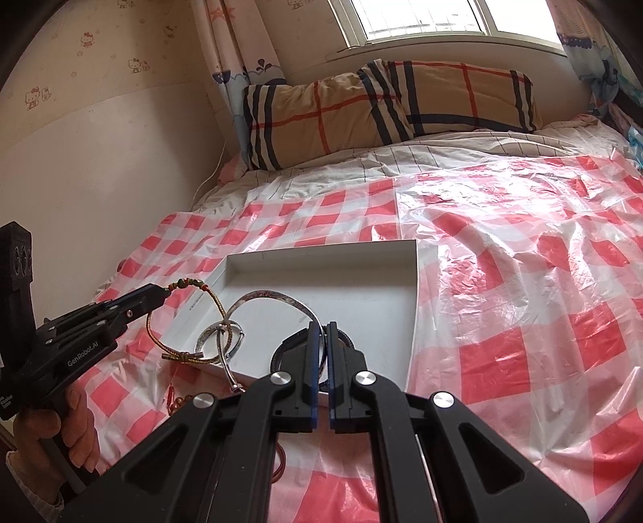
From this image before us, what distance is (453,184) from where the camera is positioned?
0.42 metres

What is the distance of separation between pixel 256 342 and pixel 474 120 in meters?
0.91

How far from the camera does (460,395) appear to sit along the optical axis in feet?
0.47

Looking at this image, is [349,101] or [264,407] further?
[349,101]

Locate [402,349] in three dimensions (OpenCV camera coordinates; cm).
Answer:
(7.0, 7.0, 20.3)

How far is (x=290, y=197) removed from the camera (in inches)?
26.36

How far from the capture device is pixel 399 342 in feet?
0.69

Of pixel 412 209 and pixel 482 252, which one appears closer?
pixel 482 252

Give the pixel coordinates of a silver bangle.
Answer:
(273, 295)

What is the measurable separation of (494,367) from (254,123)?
1.05 metres

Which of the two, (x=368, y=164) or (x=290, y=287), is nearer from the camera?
(x=290, y=287)

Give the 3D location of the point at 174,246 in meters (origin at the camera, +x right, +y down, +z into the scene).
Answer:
(-0.428, -0.069, 0.622)

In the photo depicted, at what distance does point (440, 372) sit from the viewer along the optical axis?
16.7cm

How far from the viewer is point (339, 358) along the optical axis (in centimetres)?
9.3

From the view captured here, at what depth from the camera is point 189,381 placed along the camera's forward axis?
0.24 m

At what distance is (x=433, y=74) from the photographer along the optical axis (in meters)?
0.61

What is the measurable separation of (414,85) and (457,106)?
0.552 feet

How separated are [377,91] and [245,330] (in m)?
0.87
